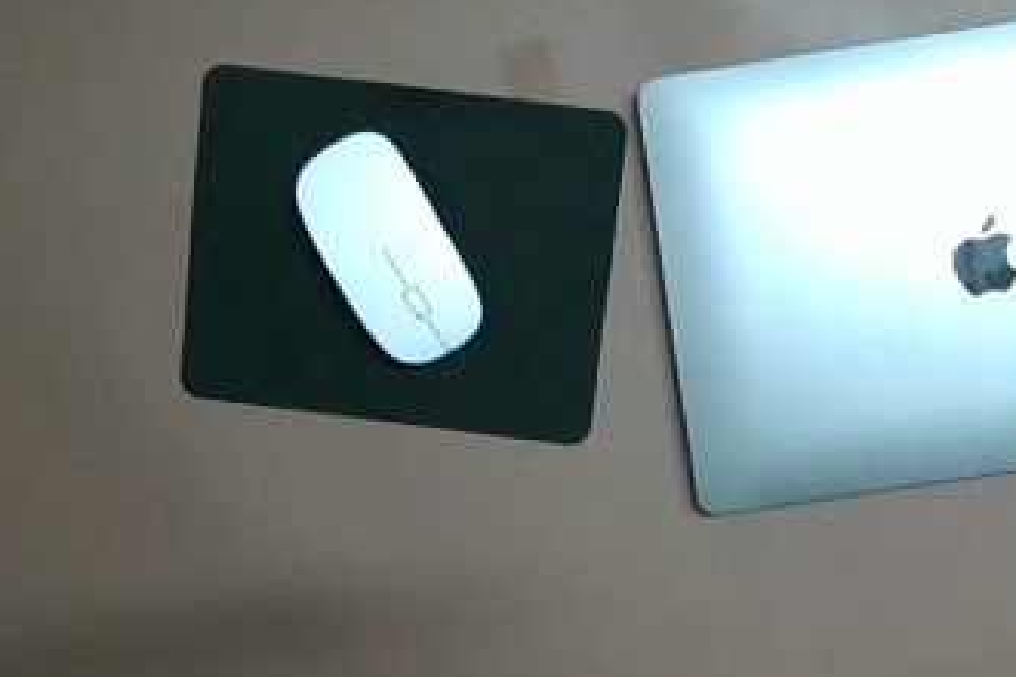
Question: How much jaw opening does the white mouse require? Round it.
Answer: Around 6 centimetres.

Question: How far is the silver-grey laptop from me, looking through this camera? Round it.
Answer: Around 57 centimetres.

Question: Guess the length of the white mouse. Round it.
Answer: Around 11 centimetres.

